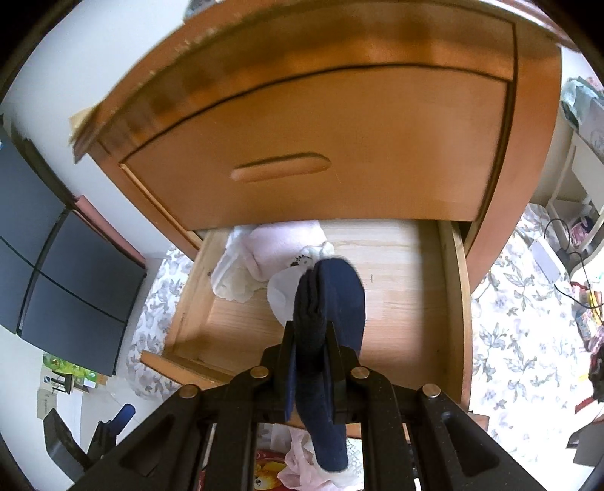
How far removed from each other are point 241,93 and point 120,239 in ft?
5.554

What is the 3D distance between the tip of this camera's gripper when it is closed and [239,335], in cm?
21.7

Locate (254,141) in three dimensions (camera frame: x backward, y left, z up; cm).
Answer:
(-17.0, 4.3, 10.4)

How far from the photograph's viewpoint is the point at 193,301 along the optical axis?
12.29 inches

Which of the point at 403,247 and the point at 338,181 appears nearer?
the point at 338,181

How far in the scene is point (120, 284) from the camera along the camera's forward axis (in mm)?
1187

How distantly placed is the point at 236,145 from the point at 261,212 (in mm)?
89

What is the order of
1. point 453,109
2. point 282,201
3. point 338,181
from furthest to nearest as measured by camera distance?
point 282,201 → point 338,181 → point 453,109

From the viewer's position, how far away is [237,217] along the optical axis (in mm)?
270

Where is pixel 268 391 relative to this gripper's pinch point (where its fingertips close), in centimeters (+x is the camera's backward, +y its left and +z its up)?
(5.7, 1.4, -0.8)

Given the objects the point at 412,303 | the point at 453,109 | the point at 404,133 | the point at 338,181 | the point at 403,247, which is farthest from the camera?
the point at 403,247

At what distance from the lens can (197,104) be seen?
0.136m

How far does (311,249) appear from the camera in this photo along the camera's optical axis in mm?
330

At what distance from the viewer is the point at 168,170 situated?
0.686 feet

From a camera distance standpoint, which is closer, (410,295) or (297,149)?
(297,149)

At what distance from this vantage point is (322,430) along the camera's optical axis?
10.6 centimetres

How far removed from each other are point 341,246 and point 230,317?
0.648 feet

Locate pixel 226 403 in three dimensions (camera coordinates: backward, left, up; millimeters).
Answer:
(-60, 25, -43)

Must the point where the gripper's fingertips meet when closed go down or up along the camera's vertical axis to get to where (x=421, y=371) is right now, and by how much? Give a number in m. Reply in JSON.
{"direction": "down", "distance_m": 0.086}

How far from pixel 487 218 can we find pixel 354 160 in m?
0.141

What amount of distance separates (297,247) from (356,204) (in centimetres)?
13.9

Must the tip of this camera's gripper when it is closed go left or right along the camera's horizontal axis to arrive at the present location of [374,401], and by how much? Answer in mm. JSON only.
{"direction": "right", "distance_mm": 20}

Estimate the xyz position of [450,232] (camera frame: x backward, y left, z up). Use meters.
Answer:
(-0.243, -0.175, 0.041)

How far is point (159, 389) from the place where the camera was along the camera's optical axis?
483 millimetres

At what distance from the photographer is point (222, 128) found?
15.9cm

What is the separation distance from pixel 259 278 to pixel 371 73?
289 millimetres
